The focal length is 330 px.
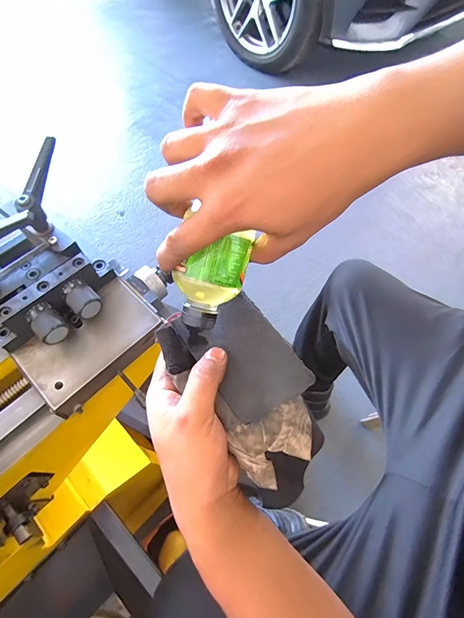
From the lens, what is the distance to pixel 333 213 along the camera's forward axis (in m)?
0.20

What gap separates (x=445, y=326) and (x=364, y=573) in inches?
13.20

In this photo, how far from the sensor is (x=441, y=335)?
47.6cm

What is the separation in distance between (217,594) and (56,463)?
1.012 feet

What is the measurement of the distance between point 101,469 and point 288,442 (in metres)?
0.45

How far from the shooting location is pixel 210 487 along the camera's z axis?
239mm

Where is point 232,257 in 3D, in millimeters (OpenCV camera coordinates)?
(0, -38, 244)

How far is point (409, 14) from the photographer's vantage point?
1.41 meters

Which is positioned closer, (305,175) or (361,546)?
(305,175)

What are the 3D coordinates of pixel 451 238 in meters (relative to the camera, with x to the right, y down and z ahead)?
(0.881, -0.283, 1.320)

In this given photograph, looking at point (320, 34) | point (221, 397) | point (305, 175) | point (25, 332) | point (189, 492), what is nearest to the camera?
point (305, 175)

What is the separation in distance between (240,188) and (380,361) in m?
0.40

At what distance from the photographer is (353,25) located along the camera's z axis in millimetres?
1463

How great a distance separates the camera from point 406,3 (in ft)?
4.52

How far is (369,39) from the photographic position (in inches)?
59.40

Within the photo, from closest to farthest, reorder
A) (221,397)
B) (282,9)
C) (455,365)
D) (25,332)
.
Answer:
(221,397)
(25,332)
(455,365)
(282,9)

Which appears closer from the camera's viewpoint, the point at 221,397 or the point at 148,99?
the point at 221,397

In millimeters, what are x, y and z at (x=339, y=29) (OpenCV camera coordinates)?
(482, -1259, 1481)

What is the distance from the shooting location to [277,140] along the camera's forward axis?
0.610 feet

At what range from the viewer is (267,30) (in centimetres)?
167.3

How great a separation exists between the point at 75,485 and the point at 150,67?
211.0 cm

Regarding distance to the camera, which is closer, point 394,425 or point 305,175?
point 305,175

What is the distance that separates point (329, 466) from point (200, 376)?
0.85m
